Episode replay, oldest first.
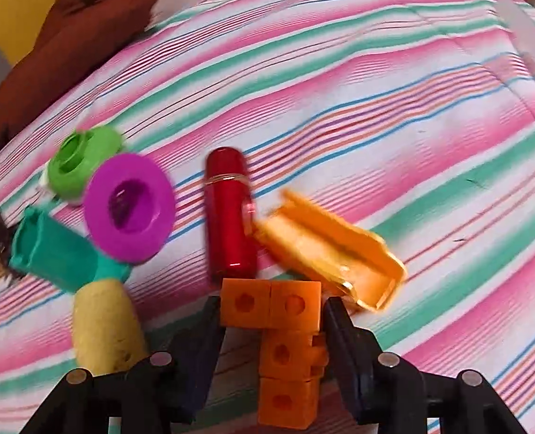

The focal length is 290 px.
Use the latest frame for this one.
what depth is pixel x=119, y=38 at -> 245 millimeters.
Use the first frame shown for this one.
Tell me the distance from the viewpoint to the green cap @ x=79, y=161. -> 157 millimeters.
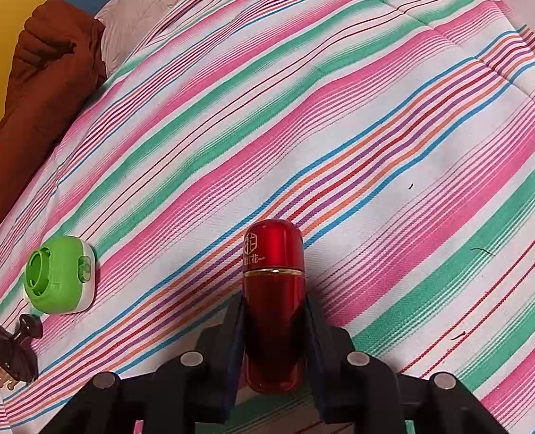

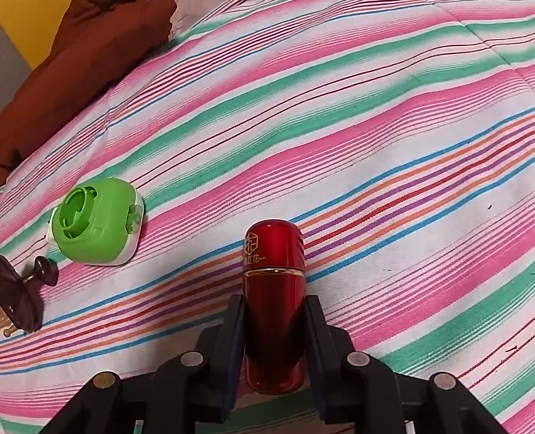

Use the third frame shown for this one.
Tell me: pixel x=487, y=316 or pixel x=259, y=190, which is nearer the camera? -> Pixel x=487, y=316.
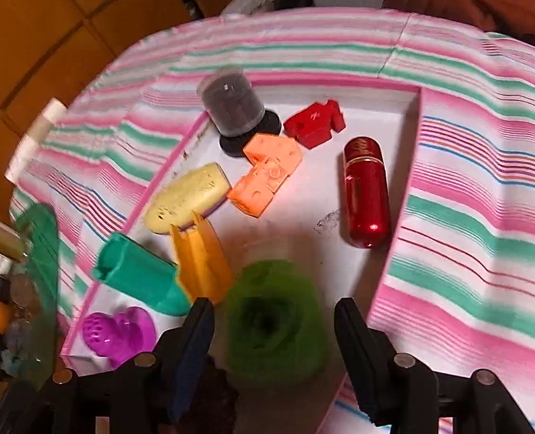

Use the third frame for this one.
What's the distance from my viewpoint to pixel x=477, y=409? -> 48 millimeters.
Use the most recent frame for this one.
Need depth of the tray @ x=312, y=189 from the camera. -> 202 millimeters.
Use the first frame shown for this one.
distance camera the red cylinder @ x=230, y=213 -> 137 millimeters.
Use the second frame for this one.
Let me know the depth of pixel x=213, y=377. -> 71 millimeters.
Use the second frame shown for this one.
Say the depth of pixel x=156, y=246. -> 163 millimeters.
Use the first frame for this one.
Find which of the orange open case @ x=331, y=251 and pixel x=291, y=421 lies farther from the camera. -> The orange open case @ x=331, y=251.
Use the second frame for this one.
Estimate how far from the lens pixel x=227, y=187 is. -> 160 millimeters.
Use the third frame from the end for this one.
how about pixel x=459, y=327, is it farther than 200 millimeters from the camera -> No.
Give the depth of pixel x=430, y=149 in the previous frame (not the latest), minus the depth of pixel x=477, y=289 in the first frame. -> 25 millimeters.
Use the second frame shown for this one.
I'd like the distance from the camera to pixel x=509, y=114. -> 116 millimeters.
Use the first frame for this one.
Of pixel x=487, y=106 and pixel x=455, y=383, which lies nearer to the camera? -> Pixel x=455, y=383.
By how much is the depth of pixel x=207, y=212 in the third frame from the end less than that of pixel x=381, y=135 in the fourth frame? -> 46 millimeters.
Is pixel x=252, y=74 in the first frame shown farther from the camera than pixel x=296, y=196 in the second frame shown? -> Yes.
